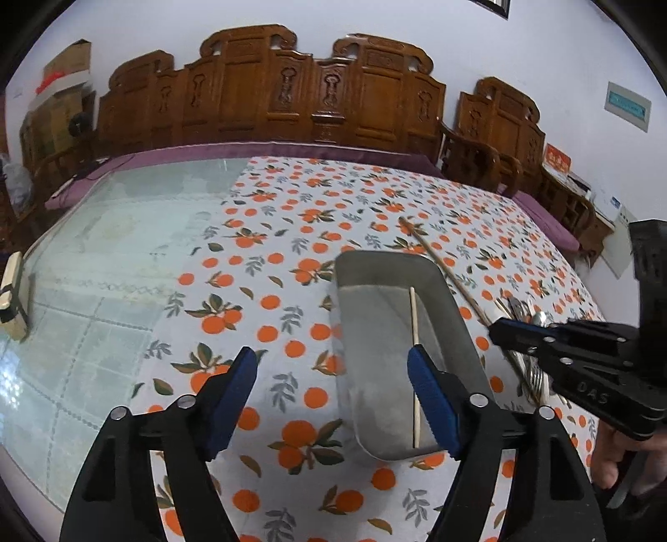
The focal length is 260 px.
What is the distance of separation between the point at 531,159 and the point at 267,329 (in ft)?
5.95

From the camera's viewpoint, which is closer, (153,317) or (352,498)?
(352,498)

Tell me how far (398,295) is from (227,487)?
27.5cm

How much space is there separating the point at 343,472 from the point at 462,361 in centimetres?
14.9

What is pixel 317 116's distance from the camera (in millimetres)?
1065

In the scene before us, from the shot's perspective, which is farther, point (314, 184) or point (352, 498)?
point (314, 184)

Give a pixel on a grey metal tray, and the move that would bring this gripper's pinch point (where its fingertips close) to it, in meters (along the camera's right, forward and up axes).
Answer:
(455, 325), offset (0.123, 0.106, -0.008)

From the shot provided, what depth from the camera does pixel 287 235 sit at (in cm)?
36.8

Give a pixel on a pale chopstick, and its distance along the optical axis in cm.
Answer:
(414, 334), 26.8 cm

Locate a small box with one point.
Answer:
(15, 296)

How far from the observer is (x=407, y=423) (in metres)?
0.20

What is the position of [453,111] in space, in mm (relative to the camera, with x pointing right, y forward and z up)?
(671, 1078, 962)

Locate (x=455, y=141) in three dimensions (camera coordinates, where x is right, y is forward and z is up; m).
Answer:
(0.554, 0.933, 0.643)

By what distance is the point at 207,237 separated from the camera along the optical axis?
1.128ft

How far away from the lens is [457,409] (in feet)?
0.23

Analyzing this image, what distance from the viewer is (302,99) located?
3.330ft

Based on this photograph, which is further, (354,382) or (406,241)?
(406,241)

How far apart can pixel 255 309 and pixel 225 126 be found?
1227 millimetres

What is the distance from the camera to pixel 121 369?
192 millimetres

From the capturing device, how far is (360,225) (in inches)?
16.25
